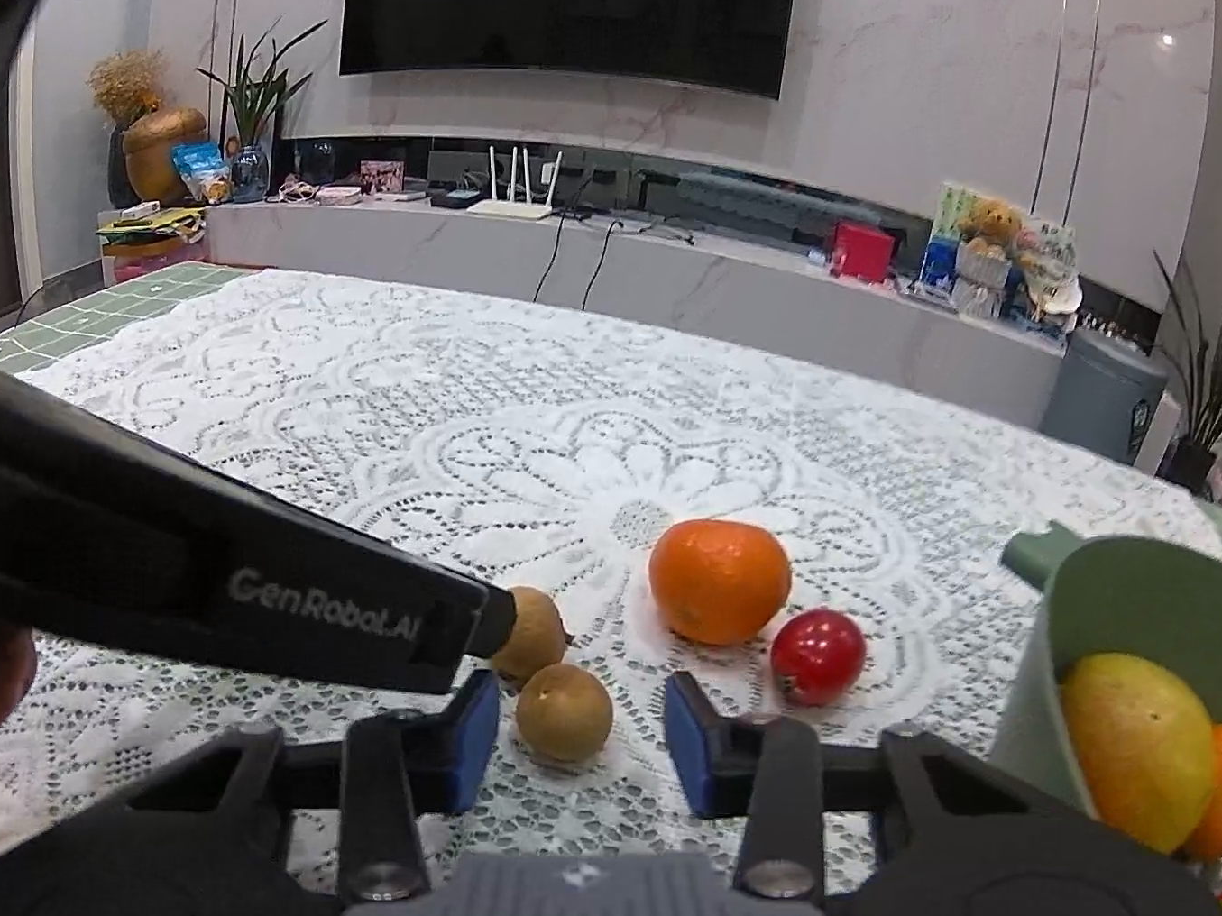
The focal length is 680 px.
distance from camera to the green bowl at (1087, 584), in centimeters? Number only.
15.3
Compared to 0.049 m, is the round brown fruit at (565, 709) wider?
No
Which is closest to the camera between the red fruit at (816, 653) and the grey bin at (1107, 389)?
red fruit
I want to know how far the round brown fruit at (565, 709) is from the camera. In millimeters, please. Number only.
171
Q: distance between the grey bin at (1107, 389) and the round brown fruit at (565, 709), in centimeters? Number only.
144.3
